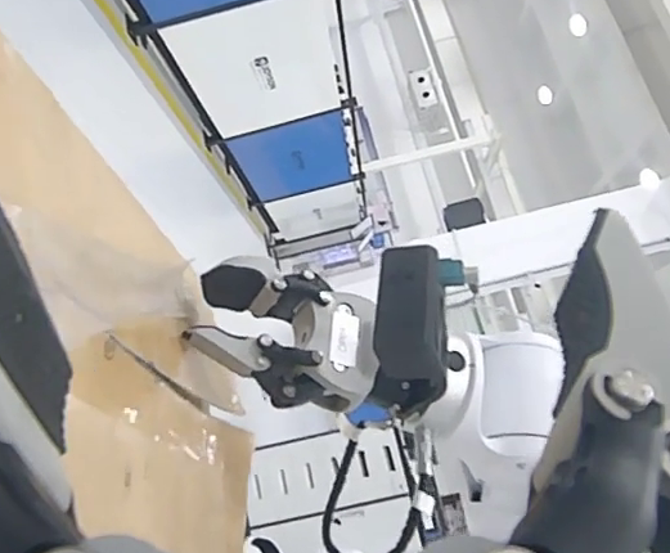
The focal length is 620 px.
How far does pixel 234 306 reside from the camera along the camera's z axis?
1.301 feet

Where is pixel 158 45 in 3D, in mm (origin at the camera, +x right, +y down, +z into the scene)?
(-978, -1285, 3241)

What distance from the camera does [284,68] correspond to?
3686mm

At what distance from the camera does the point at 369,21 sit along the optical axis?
6579 millimetres

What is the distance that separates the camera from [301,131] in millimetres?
4463

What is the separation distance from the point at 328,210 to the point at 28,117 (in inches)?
226.59

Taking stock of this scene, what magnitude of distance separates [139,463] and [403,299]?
152mm

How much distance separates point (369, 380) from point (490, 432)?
0.09m

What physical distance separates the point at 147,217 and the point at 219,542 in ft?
0.68

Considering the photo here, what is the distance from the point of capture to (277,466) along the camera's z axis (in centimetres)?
327.9

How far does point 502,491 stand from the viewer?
0.44 meters

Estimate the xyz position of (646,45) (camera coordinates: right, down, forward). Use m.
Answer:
(3.365, -2.481, 6.509)

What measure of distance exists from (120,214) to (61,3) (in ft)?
7.62

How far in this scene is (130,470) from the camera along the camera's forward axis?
28.3 cm

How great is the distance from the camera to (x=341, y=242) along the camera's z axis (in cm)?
654.5

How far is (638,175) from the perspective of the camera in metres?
6.86

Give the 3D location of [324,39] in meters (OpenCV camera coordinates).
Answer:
(-0.050, -1.399, 3.491)
